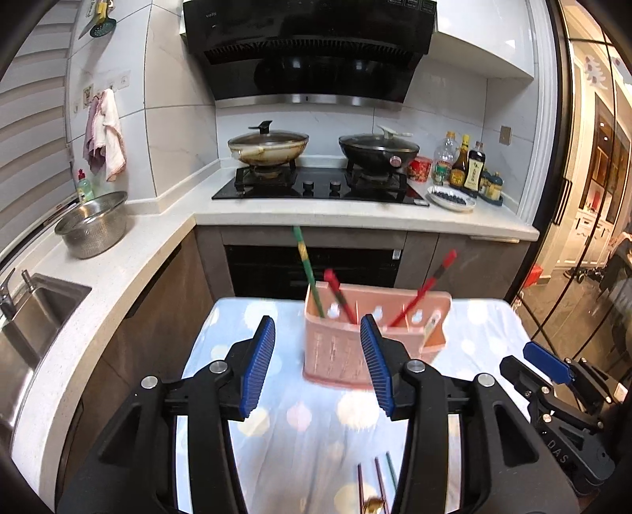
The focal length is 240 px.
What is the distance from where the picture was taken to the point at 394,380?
0.069 meters

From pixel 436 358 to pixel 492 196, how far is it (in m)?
0.927

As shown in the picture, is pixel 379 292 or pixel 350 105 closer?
pixel 379 292

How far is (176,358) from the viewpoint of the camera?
1.901ft

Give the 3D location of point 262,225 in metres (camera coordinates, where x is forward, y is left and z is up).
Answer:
(0.715, 0.161, 0.092)

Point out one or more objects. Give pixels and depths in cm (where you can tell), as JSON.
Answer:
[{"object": "kitchen counter", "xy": [355, 216], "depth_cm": 68.7}, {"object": "steel colander", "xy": [93, 225]}, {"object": "glass door", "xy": [584, 237]}, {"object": "green chopstick", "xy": [303, 260], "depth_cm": 28.3}, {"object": "pink slotted utensil holder", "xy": [339, 352], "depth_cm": 27.5}]

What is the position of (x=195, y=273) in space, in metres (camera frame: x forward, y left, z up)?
(0.744, 0.405, -0.058)

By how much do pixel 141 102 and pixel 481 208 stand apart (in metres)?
1.292

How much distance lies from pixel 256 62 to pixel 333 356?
1.070 m

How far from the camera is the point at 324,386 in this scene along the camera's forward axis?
0.321 metres

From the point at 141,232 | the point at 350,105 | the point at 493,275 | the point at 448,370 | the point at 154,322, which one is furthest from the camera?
the point at 350,105

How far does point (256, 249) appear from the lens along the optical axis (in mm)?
769

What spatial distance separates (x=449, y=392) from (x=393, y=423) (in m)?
0.287

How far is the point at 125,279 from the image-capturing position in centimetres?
40.4

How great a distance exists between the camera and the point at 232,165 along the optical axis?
1.159m

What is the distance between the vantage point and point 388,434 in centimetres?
25.5

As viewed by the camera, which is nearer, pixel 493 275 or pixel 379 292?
pixel 379 292

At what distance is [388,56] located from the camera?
0.682 meters
